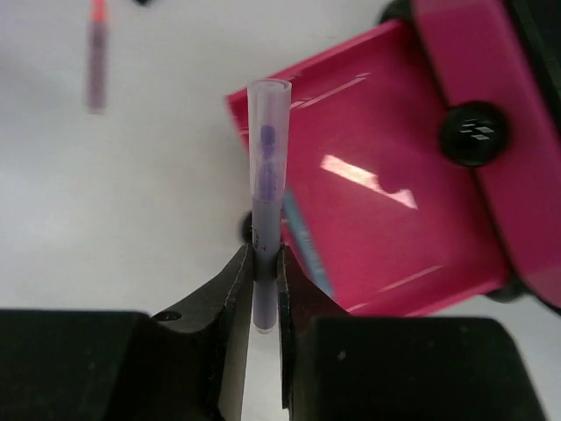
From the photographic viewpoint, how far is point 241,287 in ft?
0.322

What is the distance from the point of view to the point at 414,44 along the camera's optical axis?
0.215m

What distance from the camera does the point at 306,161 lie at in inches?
9.35

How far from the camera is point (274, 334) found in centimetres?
29.5

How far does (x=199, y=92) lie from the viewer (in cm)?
30.4

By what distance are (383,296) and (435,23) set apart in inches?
6.37

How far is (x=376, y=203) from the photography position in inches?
9.26

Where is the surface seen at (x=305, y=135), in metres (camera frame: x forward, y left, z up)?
(0.238, -0.017, 0.055)

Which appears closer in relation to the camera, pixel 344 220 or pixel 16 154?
pixel 344 220

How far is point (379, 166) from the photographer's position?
0.235m

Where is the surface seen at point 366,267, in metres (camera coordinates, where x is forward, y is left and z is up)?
(0.234, -0.058, -0.035)

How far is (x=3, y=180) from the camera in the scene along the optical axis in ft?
0.957

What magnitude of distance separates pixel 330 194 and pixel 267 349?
0.149 m

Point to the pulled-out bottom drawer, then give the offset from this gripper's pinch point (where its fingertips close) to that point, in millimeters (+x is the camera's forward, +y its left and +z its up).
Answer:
(377, 149), offset (86, -72, 62)

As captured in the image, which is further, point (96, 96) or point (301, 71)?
point (96, 96)

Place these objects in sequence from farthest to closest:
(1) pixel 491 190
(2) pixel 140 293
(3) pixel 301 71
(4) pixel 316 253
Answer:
(2) pixel 140 293 → (4) pixel 316 253 → (3) pixel 301 71 → (1) pixel 491 190

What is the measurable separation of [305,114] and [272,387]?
0.739ft

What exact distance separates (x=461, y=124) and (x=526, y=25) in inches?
1.60
